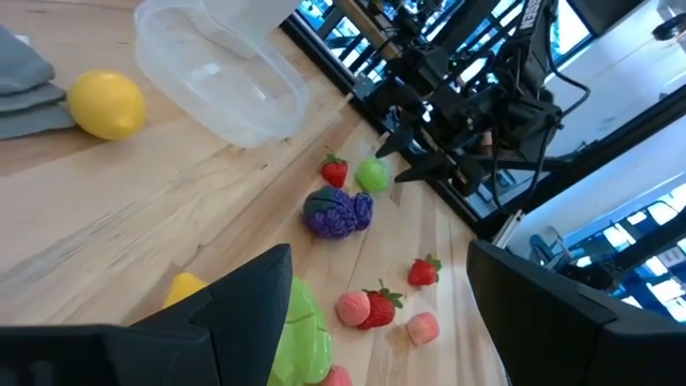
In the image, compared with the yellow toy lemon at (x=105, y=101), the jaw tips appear lower.
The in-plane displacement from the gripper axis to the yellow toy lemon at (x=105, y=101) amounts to 16.2cm to the left and 3.8cm up.
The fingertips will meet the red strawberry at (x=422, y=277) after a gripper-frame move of 8.5cm to the right, 18.7cm down and 27.7cm forward.
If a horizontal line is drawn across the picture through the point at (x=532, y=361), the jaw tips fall above it.
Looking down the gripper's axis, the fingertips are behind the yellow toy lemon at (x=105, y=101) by 12.6cm.
